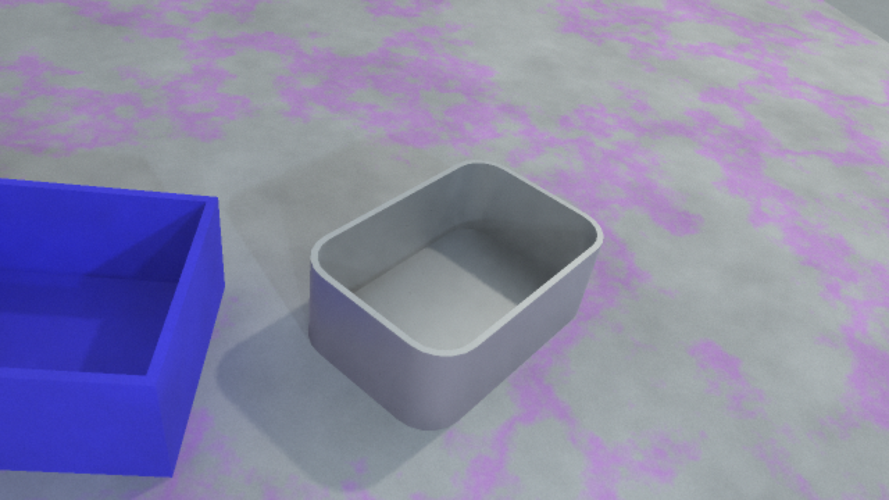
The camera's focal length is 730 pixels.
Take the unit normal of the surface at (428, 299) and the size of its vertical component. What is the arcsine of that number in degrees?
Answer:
About 90 degrees
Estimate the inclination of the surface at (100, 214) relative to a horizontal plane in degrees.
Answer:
About 90 degrees
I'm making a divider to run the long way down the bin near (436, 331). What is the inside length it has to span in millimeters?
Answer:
About 107 millimetres
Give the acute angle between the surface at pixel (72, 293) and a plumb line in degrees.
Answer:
About 90 degrees
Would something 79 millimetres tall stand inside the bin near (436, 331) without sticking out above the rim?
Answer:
No
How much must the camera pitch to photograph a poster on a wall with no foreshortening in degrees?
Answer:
About 40 degrees
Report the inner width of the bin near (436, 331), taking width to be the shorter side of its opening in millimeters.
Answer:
About 71 millimetres
